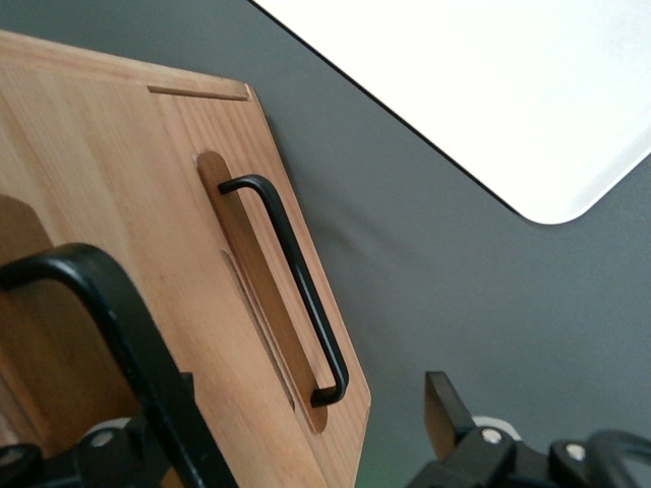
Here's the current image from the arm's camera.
Q: State how much farther from the camera point (388,71) is than point (242,312). (in m) Format: JSON
A: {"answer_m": 0.091}
Q: State how much farther from the camera point (163,15) is than point (319,470). (in m) Format: JSON
A: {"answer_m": 0.092}
Q: State how much farther from the camera point (387,99) is than point (109,454). (in m) Format: JSON
A: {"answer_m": 0.239}
Q: Give me the depth of point (342,430). (in m) Format: JSON
A: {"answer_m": 0.320}
Q: how far apart point (163,15) and point (242,312)
(in m) Format: JSON
A: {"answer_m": 0.298}
